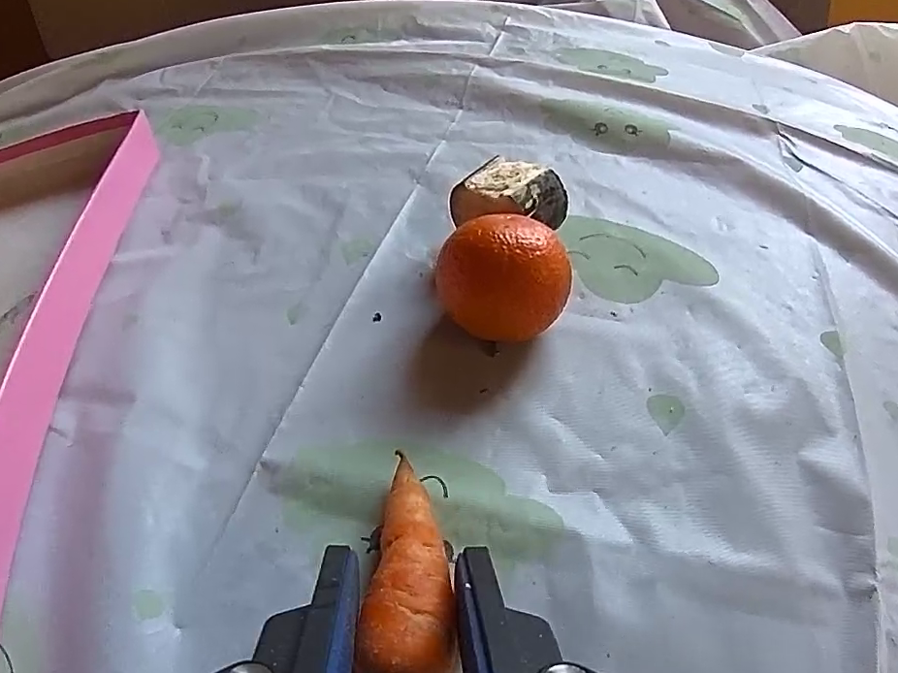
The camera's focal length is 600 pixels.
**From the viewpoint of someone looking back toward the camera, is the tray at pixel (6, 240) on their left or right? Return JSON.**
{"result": "right"}

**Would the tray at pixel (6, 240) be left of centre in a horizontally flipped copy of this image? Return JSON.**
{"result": "no"}

